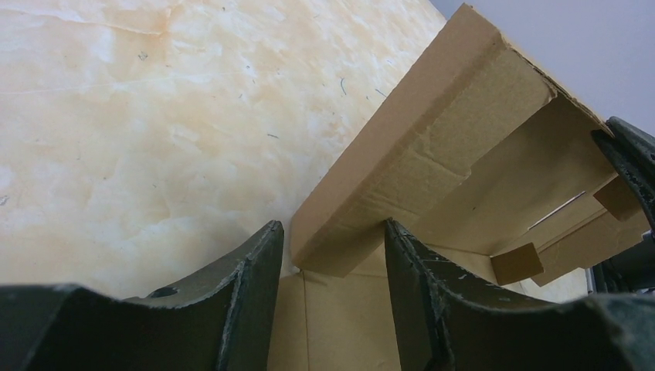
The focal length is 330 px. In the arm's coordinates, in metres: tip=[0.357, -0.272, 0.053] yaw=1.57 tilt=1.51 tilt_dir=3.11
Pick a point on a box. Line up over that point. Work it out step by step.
Box: at (471, 161)
Where the gripper would land: (333, 228)
Gap right in the picture: about 0.033 m
Gap up in the picture: about 0.015 m
Picture right, in the arm's axes = (cos(yaw), sin(yaw)) = (cos(1.57), sin(1.57)) = (0.001, 1.000)
Picture up, in the arm's axes = (-sin(yaw), cos(yaw)) = (-1.000, 0.001)
Move = gap right * picture right + gap up * picture up = 0.033 * (0.001, 1.000) + 0.015 * (-1.000, 0.001) = (-0.015, 0.033) m
New position = tip + move = (0.357, -0.272) + (-0.015, 0.033) = (0.342, -0.239) m
Length of the move = sqrt((-0.015)^2 + 0.033^2) = 0.036 m
Lined up already (within 0.02 m)? 0.036 >= 0.02, so no
